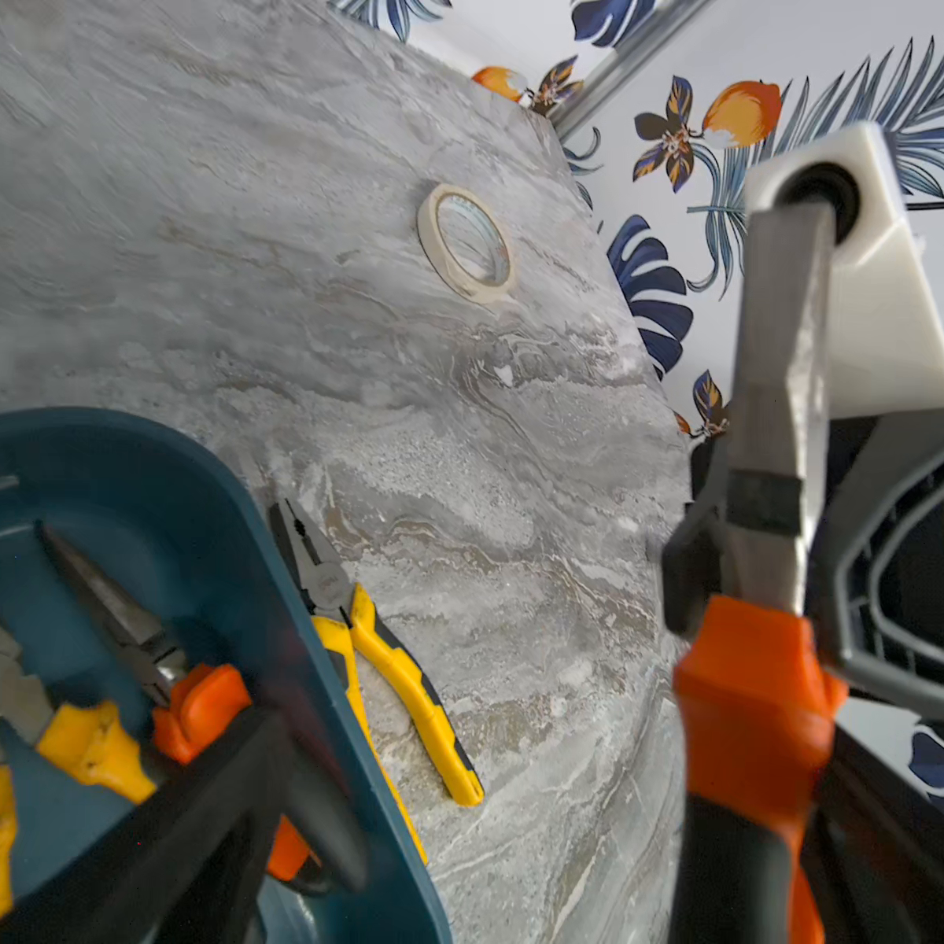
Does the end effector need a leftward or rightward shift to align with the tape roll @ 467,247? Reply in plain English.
The side of the gripper that the tape roll @ 467,247 is on is the left.

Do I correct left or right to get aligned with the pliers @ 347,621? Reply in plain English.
In the photo, the pliers @ 347,621 are found to the left of the gripper.

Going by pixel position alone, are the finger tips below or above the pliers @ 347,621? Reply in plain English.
In the image, the finger tips are below the pliers @ 347,621.

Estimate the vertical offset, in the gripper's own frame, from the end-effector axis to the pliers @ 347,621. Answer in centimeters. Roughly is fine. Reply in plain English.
The up/down offset of the pliers @ 347,621 from the tool axis, in the gripper frame, is 10 cm down.

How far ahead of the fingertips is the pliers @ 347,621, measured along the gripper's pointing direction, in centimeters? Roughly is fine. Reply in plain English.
The pliers @ 347,621 lie ahead of the gripper tips, along the gripper axis, by 13 cm.

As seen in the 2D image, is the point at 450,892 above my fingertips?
No.

